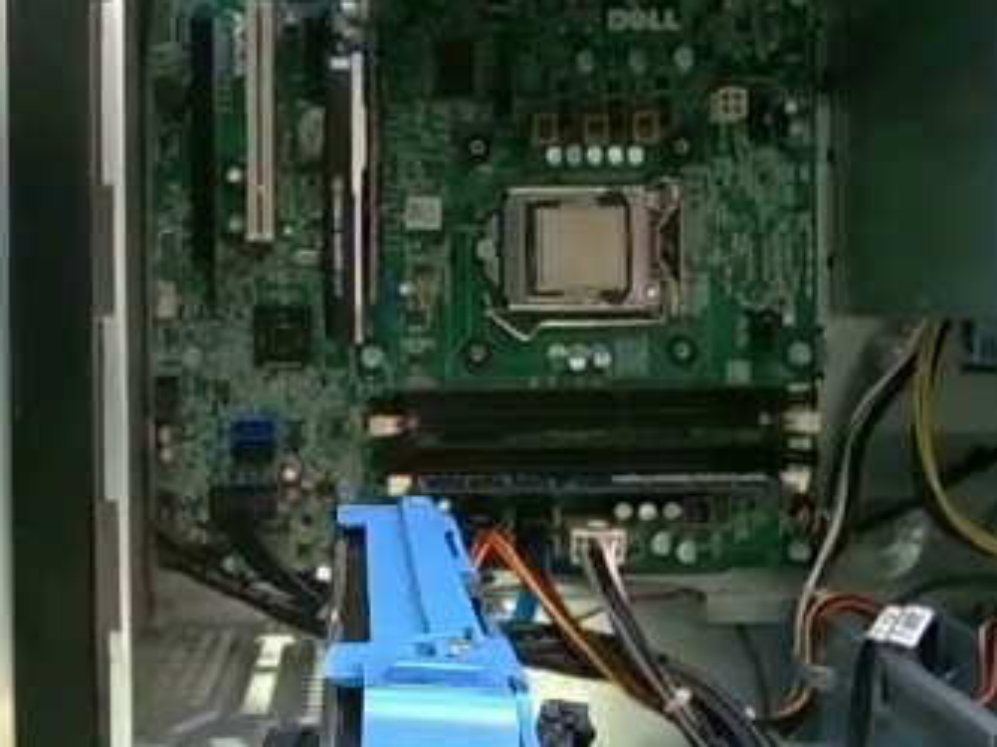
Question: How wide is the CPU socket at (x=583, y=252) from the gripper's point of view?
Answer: roughly 66 mm

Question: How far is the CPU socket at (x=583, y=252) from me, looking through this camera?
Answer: roughly 427 mm

